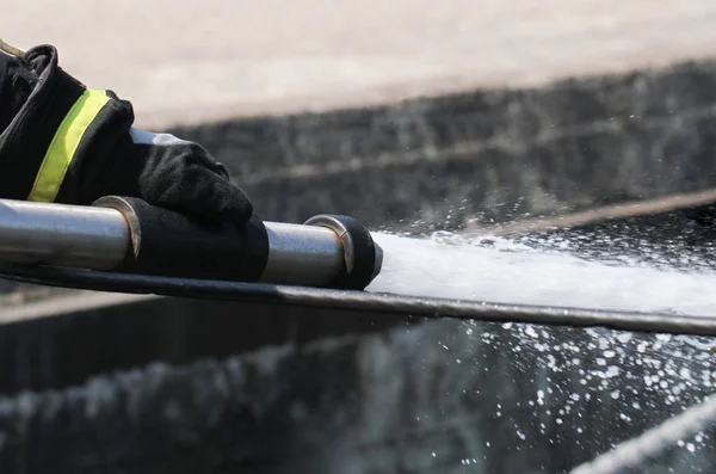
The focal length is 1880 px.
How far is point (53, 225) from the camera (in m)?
1.641
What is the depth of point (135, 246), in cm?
169.3
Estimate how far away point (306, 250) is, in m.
1.785
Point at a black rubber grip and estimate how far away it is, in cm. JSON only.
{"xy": [189, 244], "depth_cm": 172.3}
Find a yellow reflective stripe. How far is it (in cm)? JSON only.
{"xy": [66, 145], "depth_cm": 172.3}
